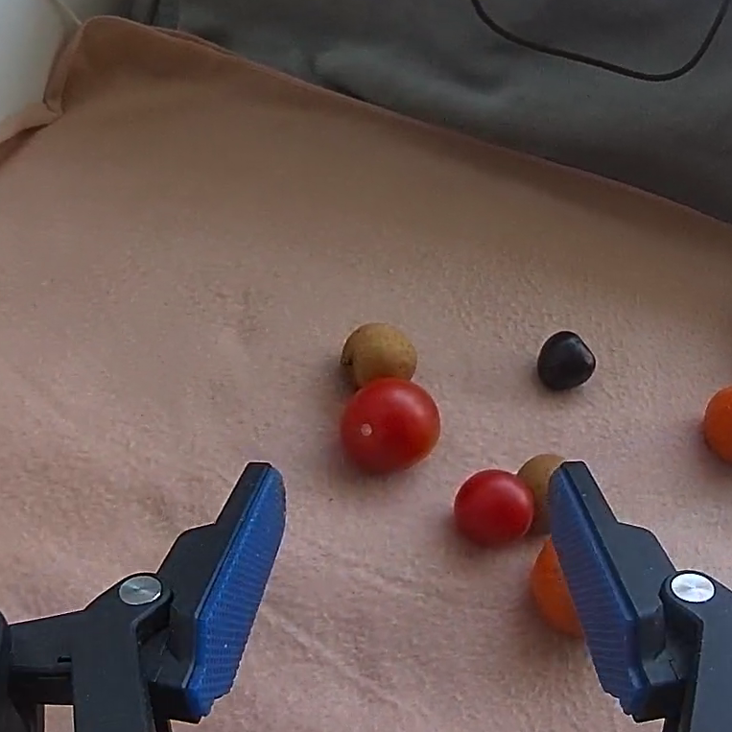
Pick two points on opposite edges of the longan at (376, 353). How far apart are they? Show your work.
Actual size: about 2.6 cm
Edge pixels: (341, 359), (415, 347)
Apparent size = sqrt((415 - 341)^2 + (359 - 347)^2) = 75 px
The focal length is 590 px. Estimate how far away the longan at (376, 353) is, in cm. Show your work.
Depth = focal length * actual size / apparent size = 590 * 2.6 / 75 = 20.5 cm
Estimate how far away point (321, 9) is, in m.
0.326
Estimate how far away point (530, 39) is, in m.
0.316
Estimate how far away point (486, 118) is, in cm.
34.6
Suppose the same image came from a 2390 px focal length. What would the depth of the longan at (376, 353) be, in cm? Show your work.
Depth = focal length * actual size / apparent size = 2390 * 2.6 / 75 = 82.9 cm
